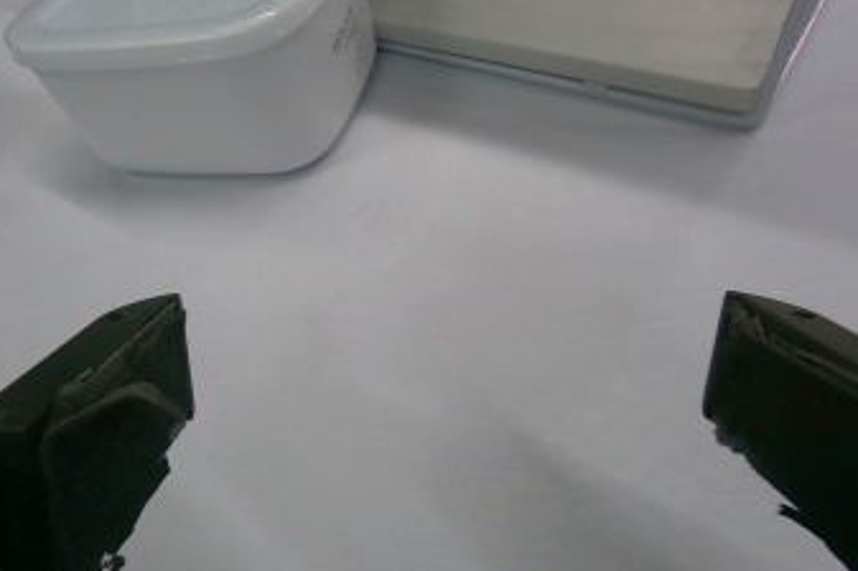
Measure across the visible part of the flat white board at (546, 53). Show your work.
Actual size ≈ 15.2 cm
Edge pixels: (411, 53), (795, 53)
Size in pixels = 795 − 411 = 384 px
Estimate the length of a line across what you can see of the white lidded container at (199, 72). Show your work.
Actual size ≈ 12.6 cm
Edge pixels: (36, 75), (367, 75)
Size in pixels = 367 − 36 = 331 px
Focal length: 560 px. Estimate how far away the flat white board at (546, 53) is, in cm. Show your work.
Distance from the camera = focal length × actual size / size in pixels = 560 × 15.2 / 384 = 22.2 cm
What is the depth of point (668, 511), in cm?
12.5
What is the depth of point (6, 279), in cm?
21.5
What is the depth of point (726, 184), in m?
0.182
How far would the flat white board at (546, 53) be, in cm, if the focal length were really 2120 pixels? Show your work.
Distance from the camera = focal length × actual size / size in pixels = 2120 × 15.2 / 384 = 83.9 cm
